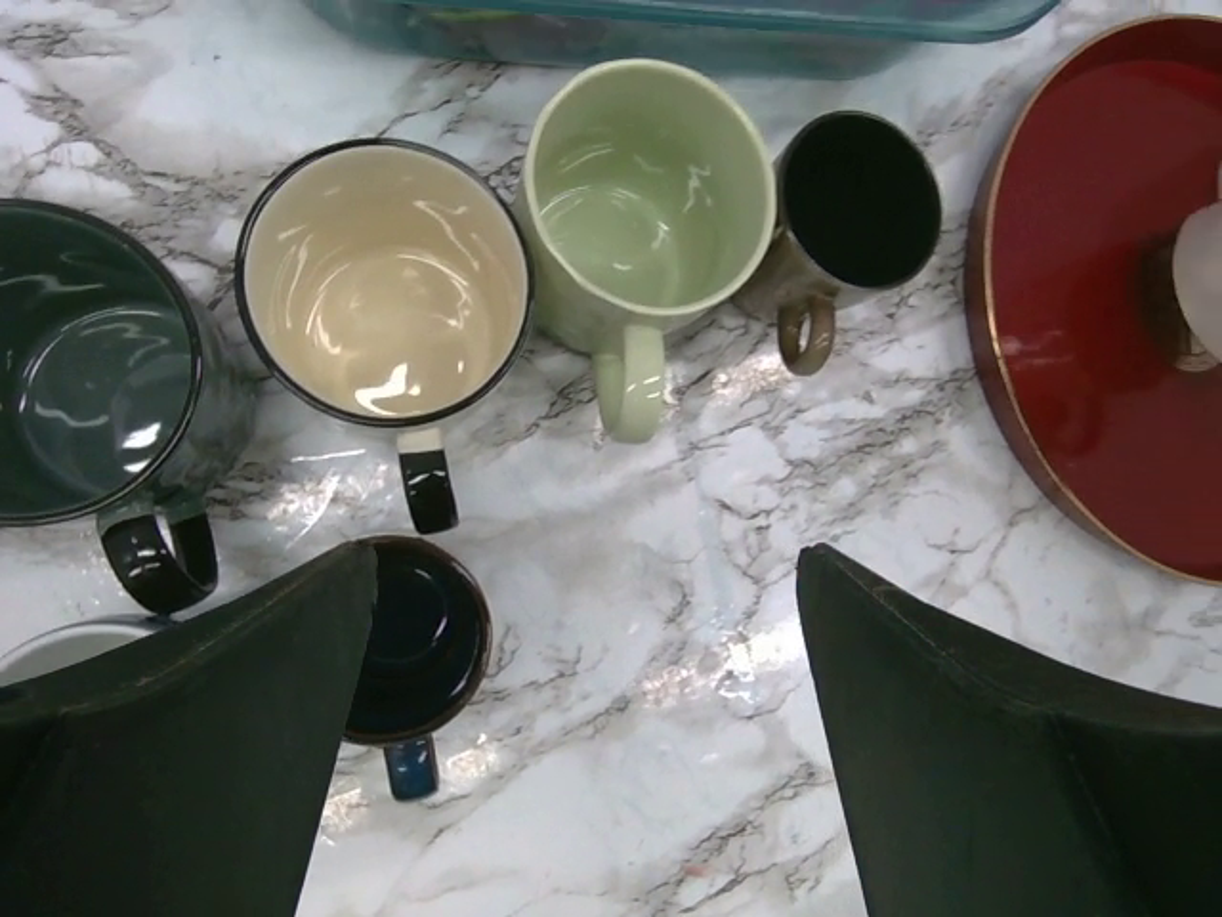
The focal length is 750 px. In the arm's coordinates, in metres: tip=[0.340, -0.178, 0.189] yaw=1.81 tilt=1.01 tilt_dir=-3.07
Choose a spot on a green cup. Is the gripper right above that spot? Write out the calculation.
Green cup: pixel (646, 195)
Going straight down, the gripper lands at: (503, 556)
Gap right in the picture ~ 0.059 m
Gap up in the picture ~ 0.158 m
Picture right, in the arm's axes = (cos(yaw), sin(yaw)) = (cos(1.81), sin(1.81)) = (-0.237, 0.972)
Picture up, in the arm's axes = (-sin(yaw), cos(yaw)) = (-0.972, -0.237)
Move = gap right * picture right + gap up * picture up = 0.059 * (-0.237, 0.972) + 0.158 * (-0.972, -0.237) = (-0.168, 0.020) m
New position = tip + move = (0.340, -0.178) + (-0.168, 0.020) = (0.172, -0.158) m
Length of the move = sqrt((-0.168)**2 + 0.020**2) = 0.169 m
Lined up (within 0.02 m)? 0.169 >= 0.02, so no
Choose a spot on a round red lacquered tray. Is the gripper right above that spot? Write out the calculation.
Round red lacquered tray: pixel (1110, 157)
Going straight down, the gripper lands at: (503, 556)
Gap right in the picture ~ 0.322 m
Gap up in the picture ~ 0.212 m
Picture right, in the arm's axes = (cos(yaw), sin(yaw)) = (cos(1.81), sin(1.81)) = (-0.237, 0.972)
Picture up, in the arm's axes = (-sin(yaw), cos(yaw)) = (-0.972, -0.237)
Move = gap right * picture right + gap up * picture up = 0.322 * (-0.237, 0.972) + 0.212 * (-0.972, -0.237) = (-0.282, 0.263) m
New position = tip + move = (0.340, -0.178) + (-0.282, 0.263) = (0.058, 0.085) m
Length of the move = sqrt((-0.282)**2 + 0.263**2) = 0.386 m
Lined up (within 0.02 m)? 0.386 >= 0.02, so no
